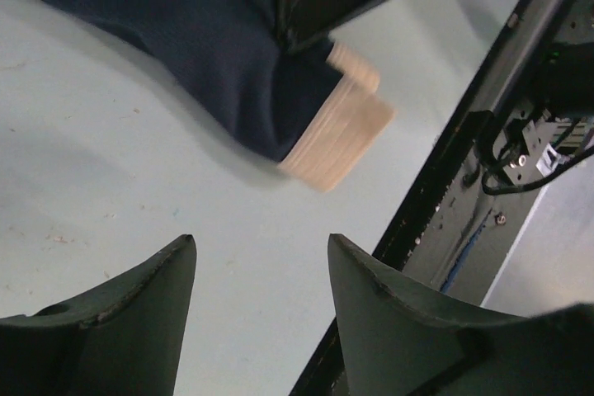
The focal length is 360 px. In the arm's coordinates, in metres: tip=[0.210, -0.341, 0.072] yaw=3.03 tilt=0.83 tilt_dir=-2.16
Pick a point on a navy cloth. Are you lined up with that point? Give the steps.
Navy cloth: pixel (262, 88)
Going straight down, the gripper lands at: (210, 215)
Gap right in the picture ≈ 0.024 m
Gap up in the picture ≈ 0.070 m
Picture right, in the arm's axes = (cos(yaw), sin(yaw)) = (cos(3.03), sin(3.03)) = (-0.994, 0.111)
Picture up, in the arm's axes = (-sin(yaw), cos(yaw)) = (-0.111, -0.994)
Move = gap right × picture right + gap up × picture up = 0.024 × (-0.994, 0.111) + 0.070 × (-0.111, -0.994) = (-0.032, -0.067) m
Goal = tip + move = (0.210, -0.341) + (-0.032, -0.067) = (0.178, -0.408) m
Distance to move = √((-0.032)² + (-0.067)²) = 0.074 m
Lined up (within 0.02 m)? 0.074 ≥ 0.02, so no
